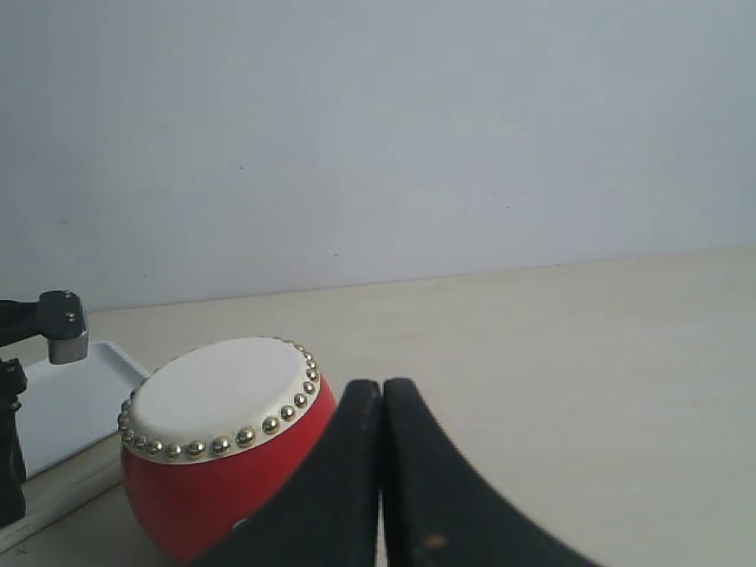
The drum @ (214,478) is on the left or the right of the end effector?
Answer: Left
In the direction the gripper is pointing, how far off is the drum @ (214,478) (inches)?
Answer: Approx. 6.0 in
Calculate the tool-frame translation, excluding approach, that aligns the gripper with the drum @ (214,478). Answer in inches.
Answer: Left 3.4 in, then down 5.7 in
